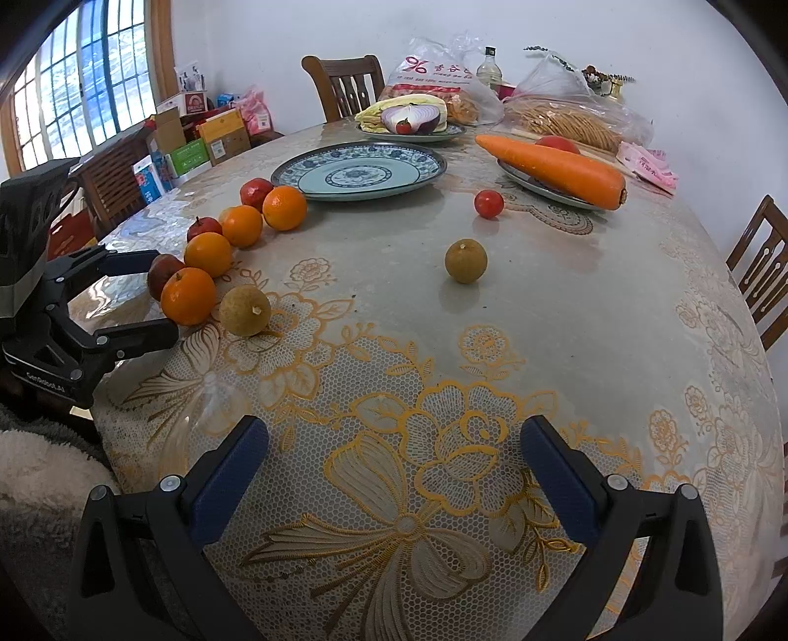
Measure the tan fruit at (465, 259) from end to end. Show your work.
Physical span ~ 2.3 cm
Edge pixels: (451, 245), (480, 275)
Span in the image = sqrt((480 - 451)**2 + (275 - 245)**2) = 42 px
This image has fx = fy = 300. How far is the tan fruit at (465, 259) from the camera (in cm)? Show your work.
Distance from the camera = focal length * physical span / span in the image = 300 * 2.3 / 42 = 16.4 cm
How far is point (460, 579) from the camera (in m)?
0.078
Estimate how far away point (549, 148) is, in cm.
23.5
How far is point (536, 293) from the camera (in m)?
0.171
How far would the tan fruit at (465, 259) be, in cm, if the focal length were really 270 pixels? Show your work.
Distance from the camera = focal length * physical span / span in the image = 270 * 2.3 / 42 = 14.8 cm
